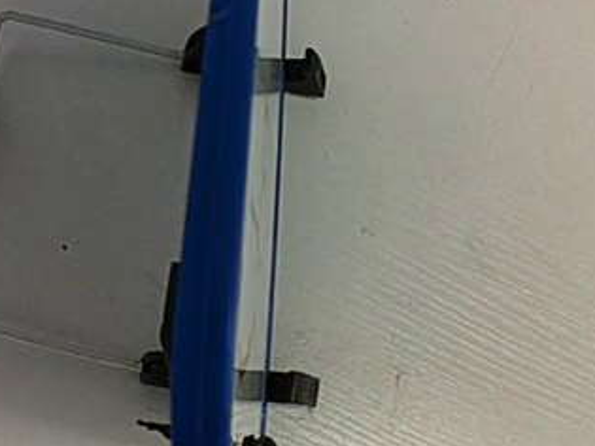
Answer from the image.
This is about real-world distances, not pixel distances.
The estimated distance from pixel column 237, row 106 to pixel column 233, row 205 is 11mm.
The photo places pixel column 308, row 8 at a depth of 359mm.
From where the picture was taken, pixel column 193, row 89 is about 327mm away.
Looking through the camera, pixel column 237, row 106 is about 69mm away.
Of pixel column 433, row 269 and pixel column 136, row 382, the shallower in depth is pixel column 136, row 382.
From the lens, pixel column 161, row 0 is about 340mm away.
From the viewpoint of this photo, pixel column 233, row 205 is 65mm away.
